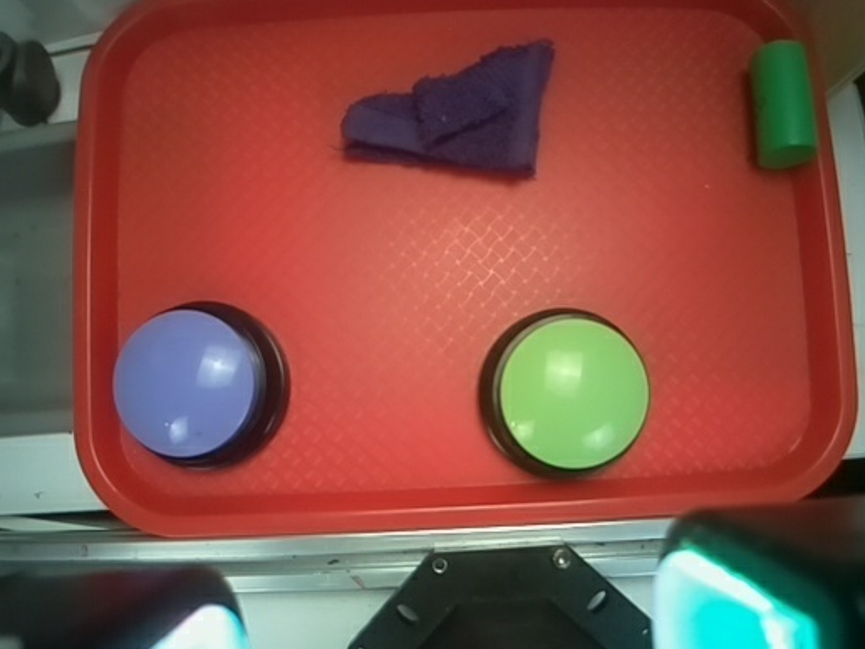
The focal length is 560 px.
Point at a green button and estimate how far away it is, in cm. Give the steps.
Pixel: (574, 393)
Endpoints: (539, 324), (608, 462)
Size in the image = √((608 - 539)² + (462 - 324)²) = 154 px
True size ≈ 7.4 cm
Distance from the camera = focal length × true size / size in the image = 560 × 7.4 / 154 = 26.9 cm
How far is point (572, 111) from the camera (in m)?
0.304
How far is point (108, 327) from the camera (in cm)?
29.1
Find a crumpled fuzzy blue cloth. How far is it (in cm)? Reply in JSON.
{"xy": [451, 124], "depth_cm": 28.3}
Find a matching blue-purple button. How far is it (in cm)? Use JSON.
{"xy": [191, 383], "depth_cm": 26.2}
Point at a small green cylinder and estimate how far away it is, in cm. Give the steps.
Pixel: (782, 104)
Endpoints: (754, 107), (814, 101)
Size in the image = √((814 - 754)² + (107 - 101)²) = 60 px
True size ≈ 3.1 cm
Distance from the camera = focal length × true size / size in the image = 560 × 3.1 / 60 = 28.9 cm
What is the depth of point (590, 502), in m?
0.285
